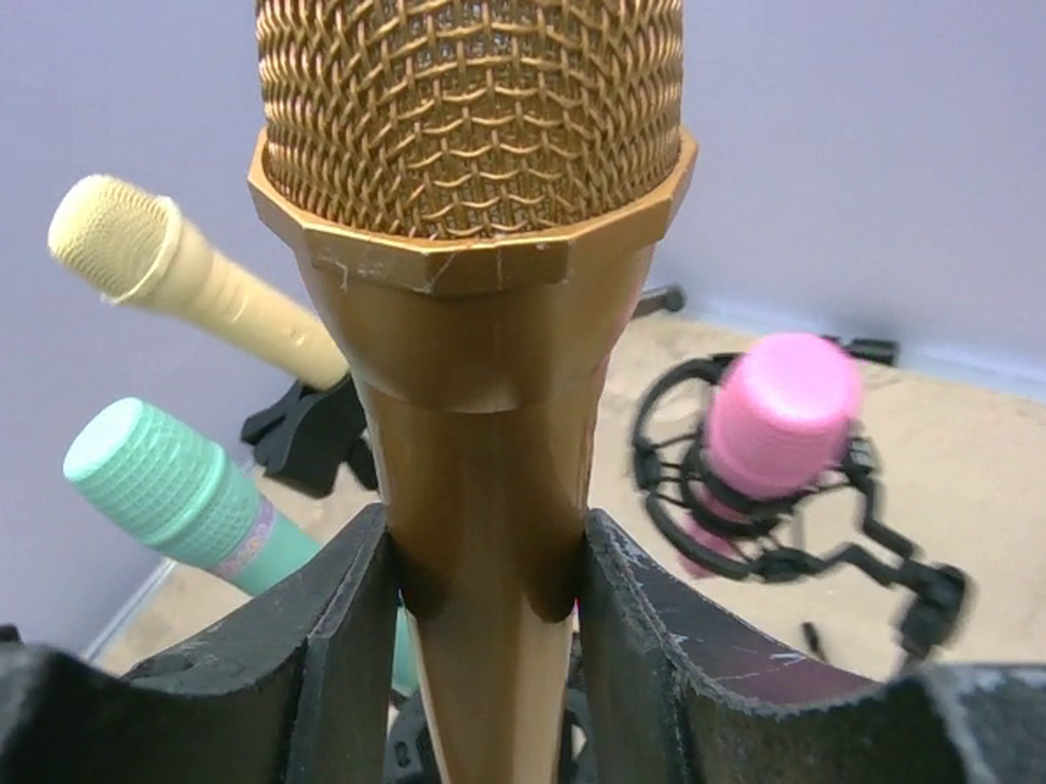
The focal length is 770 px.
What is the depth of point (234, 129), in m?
0.784
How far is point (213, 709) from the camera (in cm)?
5.1
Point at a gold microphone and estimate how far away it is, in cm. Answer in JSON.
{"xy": [468, 174], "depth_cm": 7.2}
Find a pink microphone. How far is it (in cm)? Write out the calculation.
Location: (784, 408)
Edge pixels: (716, 392), (846, 441)
Apparent span = √((846 − 716)² + (441 − 392)²) = 139 px
True span ≈ 4.4 cm
Depth = focal length × true span / apparent span = 770 × 4.4 / 139 = 24.4 cm
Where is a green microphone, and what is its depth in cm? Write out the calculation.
Location: (148, 470)
Edge pixels: (156, 549), (226, 453)
Apparent span = √((226 − 156)² + (549 − 453)²) = 119 px
True span ≈ 4.1 cm
Depth = focal length × true span / apparent span = 770 × 4.1 / 119 = 26.5 cm
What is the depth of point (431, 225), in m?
0.075
